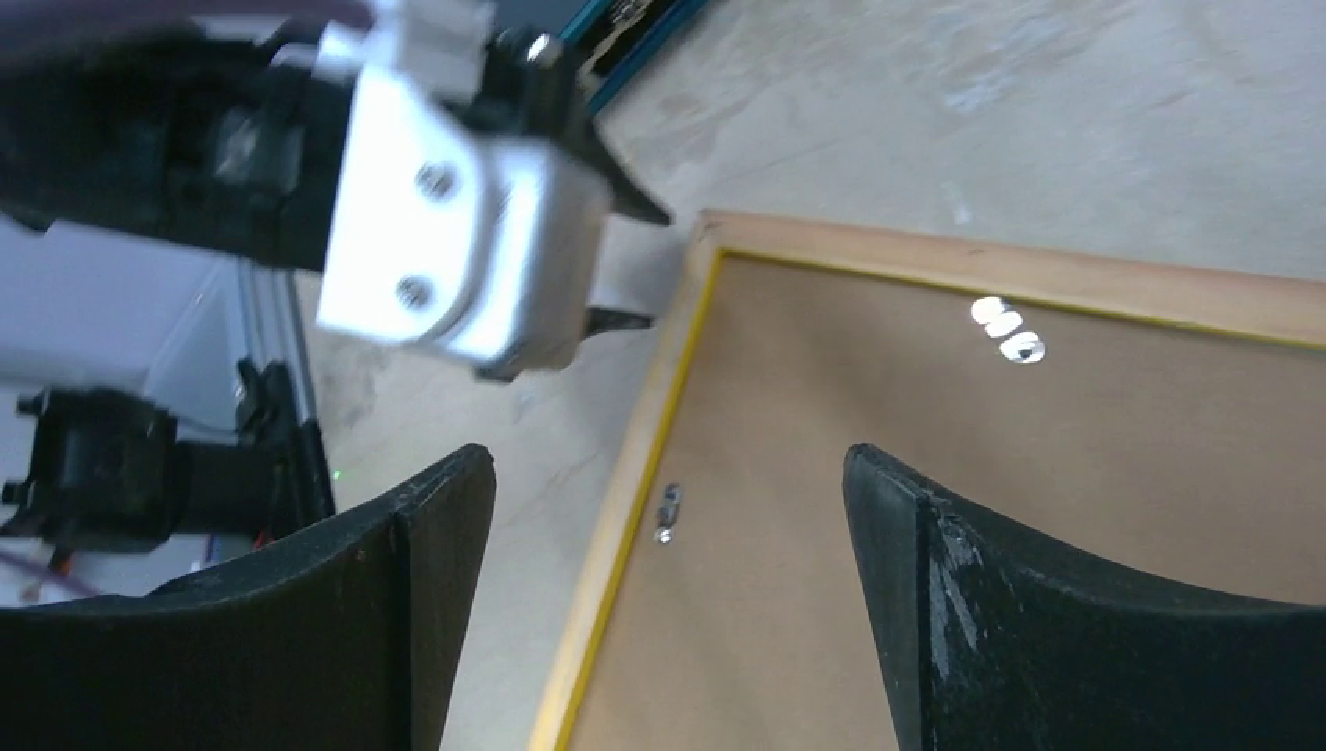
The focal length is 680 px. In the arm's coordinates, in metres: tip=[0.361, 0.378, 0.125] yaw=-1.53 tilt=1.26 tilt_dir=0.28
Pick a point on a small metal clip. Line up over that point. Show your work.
Small metal clip: pixel (670, 507)
Going straight down, the gripper lands at: (851, 499)
Offset right in the picture ≈ -0.072 m
Offset up in the picture ≈ 0.001 m
Picture right, in the arm's axes = (cos(yaw), sin(yaw)) = (cos(-1.53), sin(-1.53)) = (0.041, -0.999)
Picture up, in the arm's axes = (-sin(yaw), cos(yaw)) = (0.999, 0.041)
Move = offset right × picture right + offset up × picture up = -0.072 × (0.041, -0.999) + 0.001 × (0.999, 0.041) = (-0.002, 0.072) m
New position = tip + move = (0.361, 0.378) + (-0.002, 0.072) = (0.359, 0.450) m
Length of the move = √((-0.002)² + 0.072²) = 0.072 m
Lined up already (within 0.02 m)? 0.072 ≥ 0.02, so no
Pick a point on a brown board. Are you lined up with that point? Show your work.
Brown board: pixel (1139, 445)
Going straight down, the gripper lands at: (851, 499)
Offset right in the picture ≈ 0.082 m
Offset up in the picture ≈ 0.009 m
Picture right, in the arm's axes = (cos(yaw), sin(yaw)) = (cos(-1.53), sin(-1.53)) = (0.041, -0.999)
Picture up, in the arm's axes = (-sin(yaw), cos(yaw)) = (0.999, 0.041)
Move = offset right × picture right + offset up × picture up = 0.082 × (0.041, -0.999) + 0.009 × (0.999, 0.041) = (0.012, -0.082) m
New position = tip + move = (0.361, 0.378) + (0.012, -0.082) = (0.373, 0.296) m
Length of the move = √(0.012² + (-0.082)²) = 0.083 m
Lined up (within 0.02 m)? 0.083 ≥ 0.02, so no
